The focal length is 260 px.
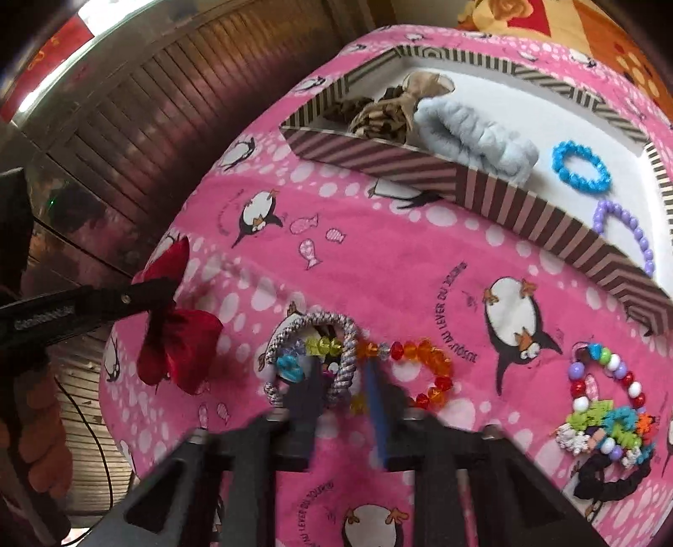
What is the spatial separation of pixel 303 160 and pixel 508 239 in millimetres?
172

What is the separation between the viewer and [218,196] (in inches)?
8.66

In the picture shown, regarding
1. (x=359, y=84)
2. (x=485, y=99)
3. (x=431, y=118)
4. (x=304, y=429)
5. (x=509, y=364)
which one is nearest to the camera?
(x=304, y=429)

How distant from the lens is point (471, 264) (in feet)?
0.420

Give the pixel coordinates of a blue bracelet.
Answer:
(583, 166)

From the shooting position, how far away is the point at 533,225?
0.351ft

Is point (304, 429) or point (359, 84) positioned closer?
point (304, 429)

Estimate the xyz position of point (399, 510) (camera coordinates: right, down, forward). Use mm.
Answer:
(30, 105, 94)

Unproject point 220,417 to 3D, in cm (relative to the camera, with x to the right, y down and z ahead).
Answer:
(-7.5, 7.5, 14.0)

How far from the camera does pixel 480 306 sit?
4.70 inches

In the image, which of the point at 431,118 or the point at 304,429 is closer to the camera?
the point at 304,429

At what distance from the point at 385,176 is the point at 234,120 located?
36.8 cm

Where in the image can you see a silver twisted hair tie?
(346, 337)

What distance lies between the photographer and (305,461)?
0.209ft

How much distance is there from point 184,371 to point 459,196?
0.595 ft

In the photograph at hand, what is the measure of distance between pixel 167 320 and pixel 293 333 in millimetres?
78

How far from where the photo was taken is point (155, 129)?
0.814 ft

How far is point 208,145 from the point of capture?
338mm

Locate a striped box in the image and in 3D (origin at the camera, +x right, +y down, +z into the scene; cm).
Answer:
[526, 211], at (9.7, -4.5, 10.2)

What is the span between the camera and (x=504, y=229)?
0.128 meters
